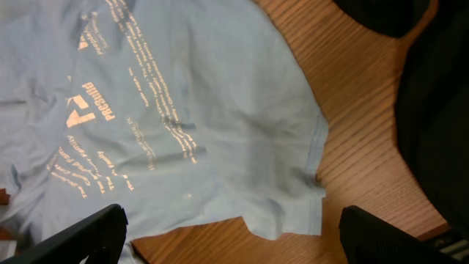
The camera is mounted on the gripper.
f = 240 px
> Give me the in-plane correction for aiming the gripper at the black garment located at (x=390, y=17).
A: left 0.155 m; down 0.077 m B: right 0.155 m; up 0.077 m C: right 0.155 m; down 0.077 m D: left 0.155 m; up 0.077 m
B
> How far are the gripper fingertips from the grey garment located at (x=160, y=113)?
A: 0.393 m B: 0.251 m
B
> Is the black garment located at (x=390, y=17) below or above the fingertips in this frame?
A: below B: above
B
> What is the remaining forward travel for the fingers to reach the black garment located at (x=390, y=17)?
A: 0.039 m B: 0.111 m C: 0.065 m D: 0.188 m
D
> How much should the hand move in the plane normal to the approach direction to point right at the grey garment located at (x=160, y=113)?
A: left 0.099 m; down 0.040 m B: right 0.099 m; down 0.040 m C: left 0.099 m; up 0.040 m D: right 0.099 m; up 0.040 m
A
